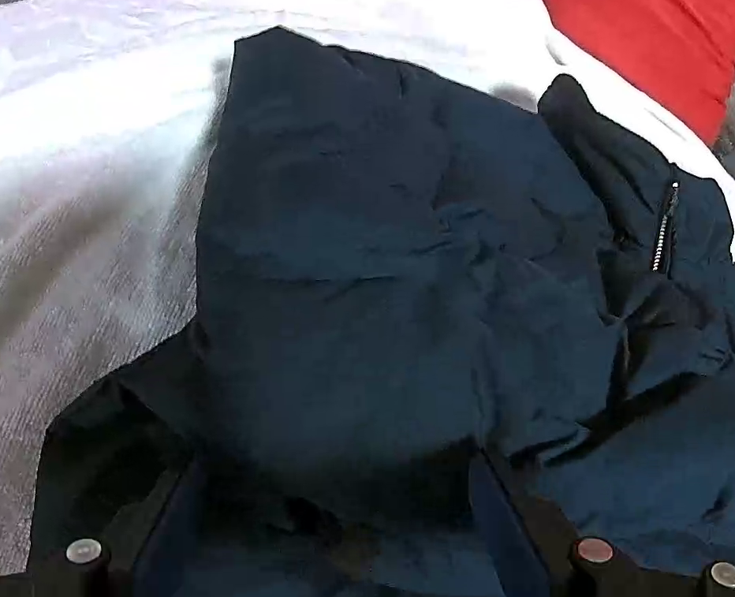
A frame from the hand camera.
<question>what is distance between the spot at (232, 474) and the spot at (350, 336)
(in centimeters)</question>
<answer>Roughly 4.9cm in a straight line.</answer>
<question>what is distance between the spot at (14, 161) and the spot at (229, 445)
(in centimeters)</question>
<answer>Roughly 15.4cm in a straight line.</answer>
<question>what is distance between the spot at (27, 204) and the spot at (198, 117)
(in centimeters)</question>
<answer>Roughly 8.7cm in a straight line.</answer>
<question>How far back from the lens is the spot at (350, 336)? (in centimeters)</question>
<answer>It's roughly 13.3cm from the lens.</answer>
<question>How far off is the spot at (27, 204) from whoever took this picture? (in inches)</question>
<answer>Roughly 6.0in.</answer>
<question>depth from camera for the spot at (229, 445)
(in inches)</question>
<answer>About 4.6in from the camera.</answer>
